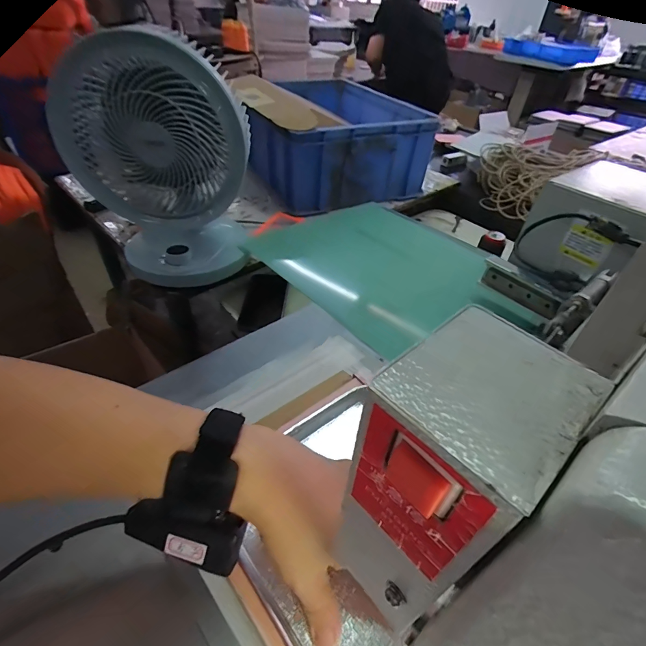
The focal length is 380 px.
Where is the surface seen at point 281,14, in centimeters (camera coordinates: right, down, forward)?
(-13.9, -104.0, 128.1)

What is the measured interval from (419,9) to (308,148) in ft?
5.269

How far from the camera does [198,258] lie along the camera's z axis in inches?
22.09

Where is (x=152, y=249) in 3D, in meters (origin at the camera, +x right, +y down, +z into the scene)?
(-0.268, -0.116, 0.601)

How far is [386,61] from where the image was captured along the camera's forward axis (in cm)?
193.0

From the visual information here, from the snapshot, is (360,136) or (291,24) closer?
(360,136)

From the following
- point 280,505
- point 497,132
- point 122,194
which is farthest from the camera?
point 497,132

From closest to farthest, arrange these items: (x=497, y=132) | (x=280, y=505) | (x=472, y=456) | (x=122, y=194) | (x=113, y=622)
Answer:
(x=472, y=456)
(x=280, y=505)
(x=113, y=622)
(x=122, y=194)
(x=497, y=132)

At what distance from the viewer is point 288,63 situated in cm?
140.6

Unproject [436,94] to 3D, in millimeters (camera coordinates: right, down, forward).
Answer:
(552, -1105, 1842)

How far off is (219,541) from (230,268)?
16.99 inches

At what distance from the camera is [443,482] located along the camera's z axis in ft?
0.283

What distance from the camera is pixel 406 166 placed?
0.810m

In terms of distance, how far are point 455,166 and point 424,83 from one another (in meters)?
1.048

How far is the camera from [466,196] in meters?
1.155

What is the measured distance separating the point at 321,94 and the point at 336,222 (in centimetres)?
54.6

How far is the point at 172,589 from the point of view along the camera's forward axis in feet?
1.119

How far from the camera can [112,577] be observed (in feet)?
1.021

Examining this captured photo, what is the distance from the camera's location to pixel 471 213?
1167 millimetres

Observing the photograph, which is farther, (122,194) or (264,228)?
(264,228)

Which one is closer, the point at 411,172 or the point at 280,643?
the point at 280,643

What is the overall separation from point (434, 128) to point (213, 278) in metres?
0.547

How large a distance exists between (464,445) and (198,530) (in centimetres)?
20.3
